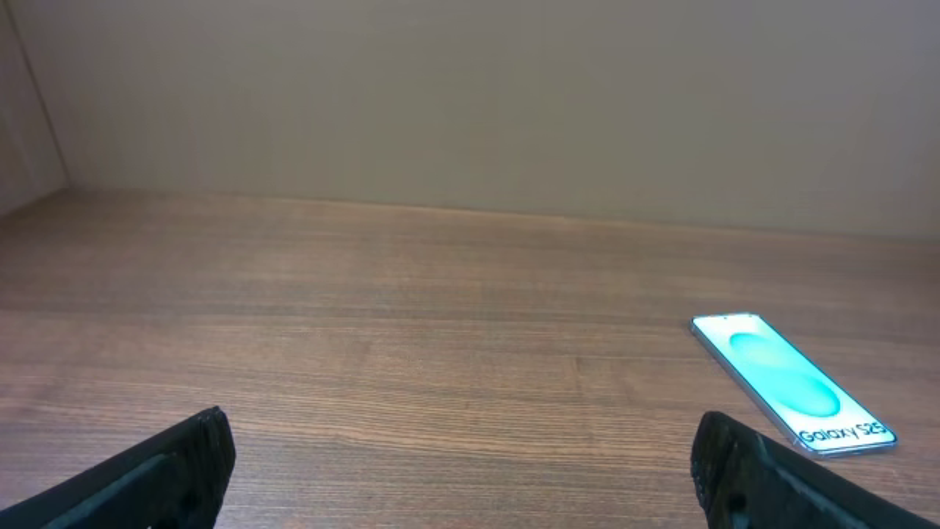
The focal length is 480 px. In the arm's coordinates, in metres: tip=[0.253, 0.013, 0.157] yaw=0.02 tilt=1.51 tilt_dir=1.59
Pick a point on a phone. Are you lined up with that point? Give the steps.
Phone: at (830, 426)
Spot straight below the gripper: below the image
Error right in the image ≈ 0.255 m
Error up in the image ≈ 0.160 m
Image right, in the arm's axes = (cos(yaw), sin(yaw)) = (cos(0.02), sin(0.02)) = (1.000, 0.020)
Image up, in the arm's axes = (-sin(yaw), cos(yaw)) = (-0.020, 1.000)
Move = error right · image right + error up · image up = 0.255 · (1.000, 0.020) + 0.160 · (-0.020, 1.000) = (0.252, 0.165) m
New position = tip + move = (0.253, 0.013) + (0.252, 0.165) = (0.505, 0.178) m
Distance to move = √(0.252² + 0.165²) = 0.301 m
Lined up (within 0.02 m)? 0.301 ≥ 0.02, so no
